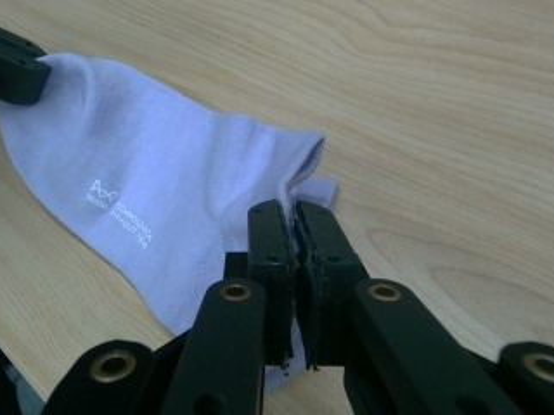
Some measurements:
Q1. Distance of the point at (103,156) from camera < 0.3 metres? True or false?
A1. True

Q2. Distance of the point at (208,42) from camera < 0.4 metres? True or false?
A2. True

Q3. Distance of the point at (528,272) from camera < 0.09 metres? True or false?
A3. False

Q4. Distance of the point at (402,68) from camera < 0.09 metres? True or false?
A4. False

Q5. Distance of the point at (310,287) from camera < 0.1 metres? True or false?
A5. True

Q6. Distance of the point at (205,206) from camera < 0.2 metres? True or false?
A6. True

